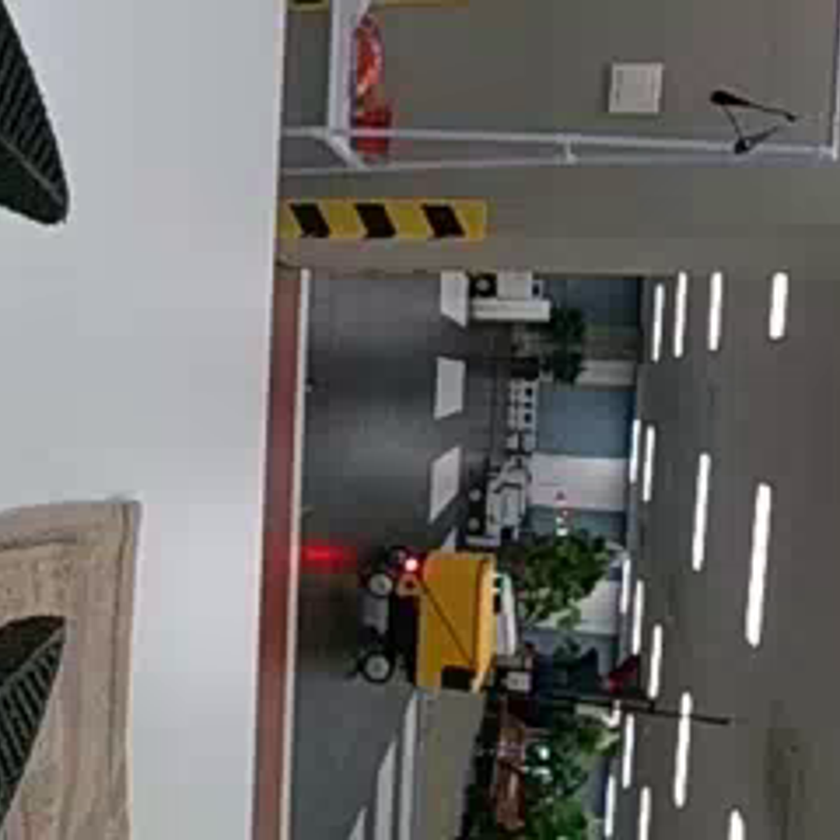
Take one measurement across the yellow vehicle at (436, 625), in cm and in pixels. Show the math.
Real span ≈ 77.4 cm
Opposite edges: (432, 688), (442, 552)
Span in pixels = sqrt((442 - 432)^2 + (688 - 552)^2) = 136 px
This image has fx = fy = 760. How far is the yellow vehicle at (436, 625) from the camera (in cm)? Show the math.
Distance = focal length * real span / span in pixels = 760 * 77.4 / 136 = 432.5 cm
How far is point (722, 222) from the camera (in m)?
1.874
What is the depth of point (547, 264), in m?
2.539
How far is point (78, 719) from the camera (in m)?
0.331
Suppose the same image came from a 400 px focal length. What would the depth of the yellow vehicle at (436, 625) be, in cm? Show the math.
Distance = focal length * real span / span in pixels = 400 * 77.4 / 136 = 227.6 cm
